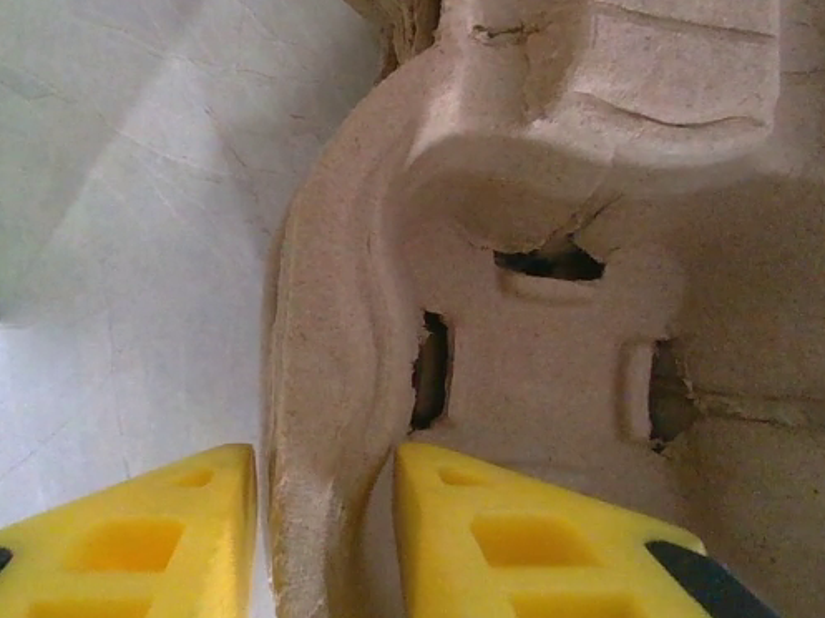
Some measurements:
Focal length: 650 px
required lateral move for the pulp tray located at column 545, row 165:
right
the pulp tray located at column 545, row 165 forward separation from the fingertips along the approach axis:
3 cm
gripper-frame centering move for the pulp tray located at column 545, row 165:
3 cm right, 4 cm up
